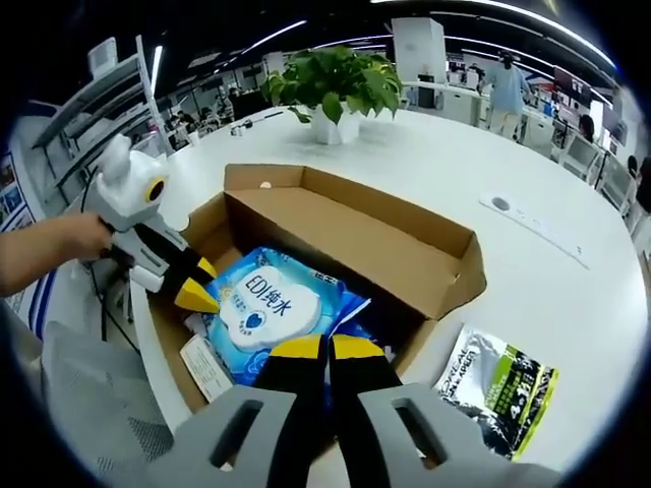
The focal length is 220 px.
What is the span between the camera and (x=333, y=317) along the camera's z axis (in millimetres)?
136

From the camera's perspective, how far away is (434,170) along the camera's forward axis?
40.5 cm

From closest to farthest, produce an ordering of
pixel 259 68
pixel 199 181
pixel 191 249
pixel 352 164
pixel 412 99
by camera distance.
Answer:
pixel 191 249
pixel 352 164
pixel 199 181
pixel 412 99
pixel 259 68

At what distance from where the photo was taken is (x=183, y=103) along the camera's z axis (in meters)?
4.097

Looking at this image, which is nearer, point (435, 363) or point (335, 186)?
point (435, 363)

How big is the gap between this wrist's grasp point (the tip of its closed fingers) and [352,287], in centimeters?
3.9

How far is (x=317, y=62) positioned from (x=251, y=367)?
530 millimetres

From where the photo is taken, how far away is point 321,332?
13.1 centimetres

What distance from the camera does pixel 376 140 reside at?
0.555 meters

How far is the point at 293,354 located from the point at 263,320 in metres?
0.073

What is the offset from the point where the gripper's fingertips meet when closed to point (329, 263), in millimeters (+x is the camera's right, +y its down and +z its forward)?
(-9, -37, 41)

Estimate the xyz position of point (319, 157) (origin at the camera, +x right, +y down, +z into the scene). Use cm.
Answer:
(-1.7, -21.1, 51.6)

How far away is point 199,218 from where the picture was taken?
0.256 m

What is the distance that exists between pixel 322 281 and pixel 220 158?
0.739 metres

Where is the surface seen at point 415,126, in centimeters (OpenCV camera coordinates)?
(31.4, -40.2, 63.4)

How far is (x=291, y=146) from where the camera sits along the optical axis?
60.8 cm

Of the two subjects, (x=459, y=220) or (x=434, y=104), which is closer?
(x=459, y=220)

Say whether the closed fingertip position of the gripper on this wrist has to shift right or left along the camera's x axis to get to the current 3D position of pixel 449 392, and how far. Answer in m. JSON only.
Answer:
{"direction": "right", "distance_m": 0.102}

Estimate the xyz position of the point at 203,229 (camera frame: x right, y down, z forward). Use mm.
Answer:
(-172, -16, 267)

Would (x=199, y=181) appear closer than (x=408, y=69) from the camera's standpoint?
Yes

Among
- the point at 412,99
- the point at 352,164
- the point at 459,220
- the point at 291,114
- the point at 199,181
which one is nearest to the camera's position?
the point at 459,220

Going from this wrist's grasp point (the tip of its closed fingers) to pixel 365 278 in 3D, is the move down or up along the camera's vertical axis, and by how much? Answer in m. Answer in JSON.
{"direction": "up", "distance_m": 0.029}

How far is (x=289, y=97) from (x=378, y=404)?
581 mm

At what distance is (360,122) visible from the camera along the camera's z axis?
0.720 m

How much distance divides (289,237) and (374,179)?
27.0 centimetres

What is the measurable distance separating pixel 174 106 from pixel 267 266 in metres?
6.797

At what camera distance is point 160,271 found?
157 mm
